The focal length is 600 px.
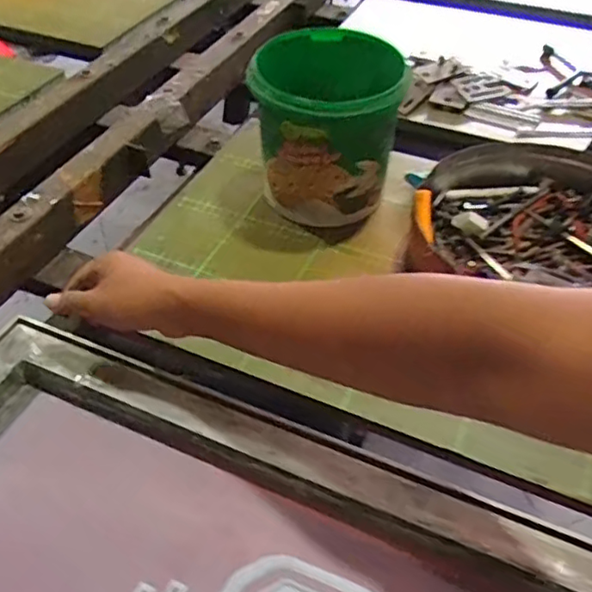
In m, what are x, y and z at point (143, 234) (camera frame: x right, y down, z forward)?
(-0.174, -0.070, 0.688)

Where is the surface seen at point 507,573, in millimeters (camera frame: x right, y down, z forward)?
(147, 193, 419)

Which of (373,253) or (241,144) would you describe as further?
(241,144)

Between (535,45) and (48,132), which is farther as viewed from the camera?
(535,45)

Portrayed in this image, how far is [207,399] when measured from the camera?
50.2cm

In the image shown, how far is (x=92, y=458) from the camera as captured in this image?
1.637ft

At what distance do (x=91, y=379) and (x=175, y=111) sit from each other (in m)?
0.42

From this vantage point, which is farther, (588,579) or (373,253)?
(373,253)

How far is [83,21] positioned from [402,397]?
108.9cm

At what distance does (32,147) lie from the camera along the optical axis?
2.738 feet

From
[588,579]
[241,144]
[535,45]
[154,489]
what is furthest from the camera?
[535,45]

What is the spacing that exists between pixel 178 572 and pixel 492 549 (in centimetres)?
22.1

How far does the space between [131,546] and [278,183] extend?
396 mm

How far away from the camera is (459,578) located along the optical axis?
0.42 m

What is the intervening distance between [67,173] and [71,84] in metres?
0.23

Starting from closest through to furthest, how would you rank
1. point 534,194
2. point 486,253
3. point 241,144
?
1. point 486,253
2. point 534,194
3. point 241,144

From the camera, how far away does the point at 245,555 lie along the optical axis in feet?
1.45

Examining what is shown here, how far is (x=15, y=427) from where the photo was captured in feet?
1.68

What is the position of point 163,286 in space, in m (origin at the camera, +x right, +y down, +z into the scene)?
(-0.099, -0.007, 0.451)

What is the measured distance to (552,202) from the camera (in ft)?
2.22

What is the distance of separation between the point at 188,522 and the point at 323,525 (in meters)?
0.10

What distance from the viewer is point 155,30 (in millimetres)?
943

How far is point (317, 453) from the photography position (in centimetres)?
46.5
